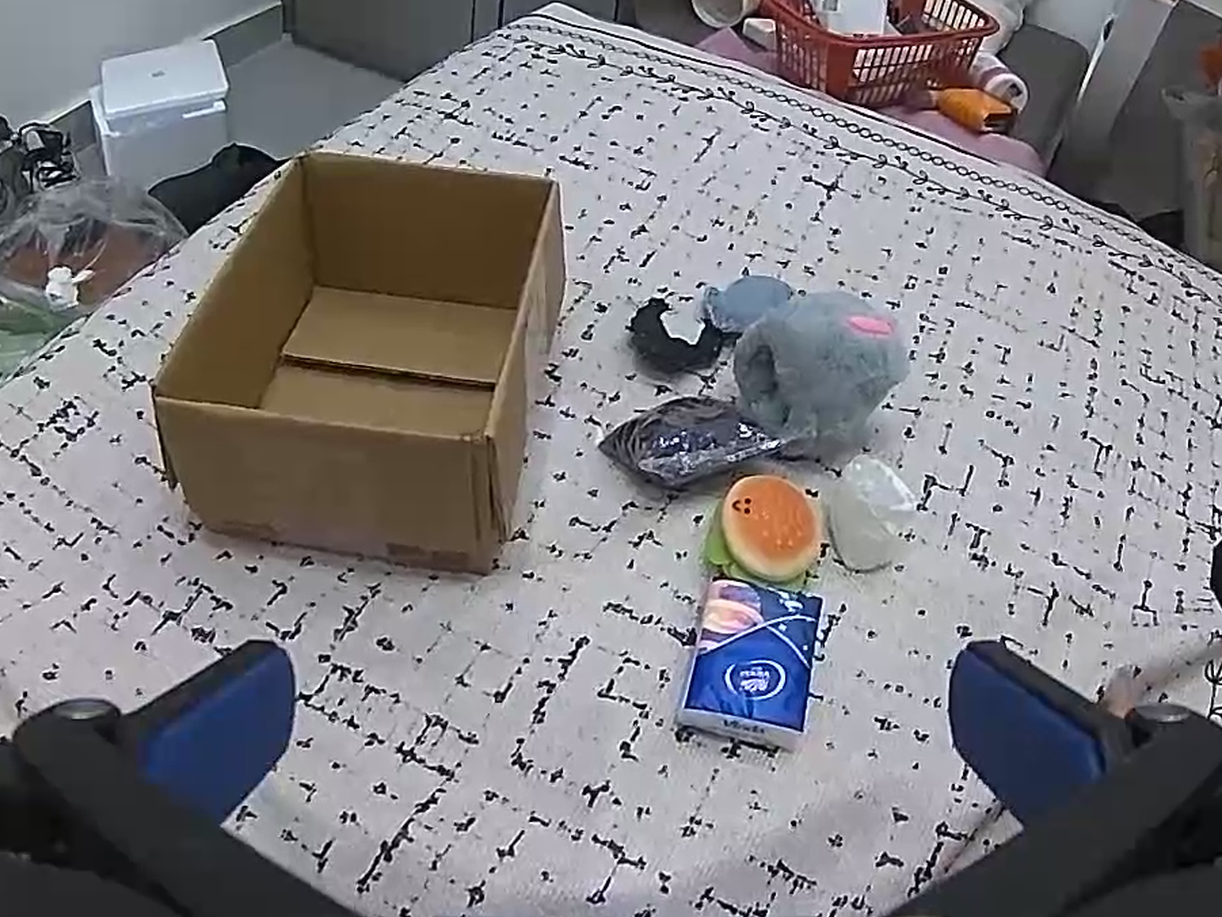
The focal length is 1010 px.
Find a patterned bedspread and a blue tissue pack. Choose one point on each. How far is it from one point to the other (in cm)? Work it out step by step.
Patterned bedspread: at (1099, 406), depth ~ 57.7 cm
Blue tissue pack: at (753, 657), depth ~ 41.2 cm
Difference across the image ~ 26.1 cm
Depth difference = 57.7 - 41.2 = 16.5 cm
Straight-line distance = sqrt(difference across the image**2 + depth difference**2) = sqrt(26.1**2 + 16.5**2) = 30.9 cm
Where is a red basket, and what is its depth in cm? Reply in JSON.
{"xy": [865, 69], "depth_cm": 82.9}
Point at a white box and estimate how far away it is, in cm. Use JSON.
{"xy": [164, 101], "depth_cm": 130.6}
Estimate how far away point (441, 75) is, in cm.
77.2
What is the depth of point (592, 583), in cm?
45.7
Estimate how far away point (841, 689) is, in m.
0.430
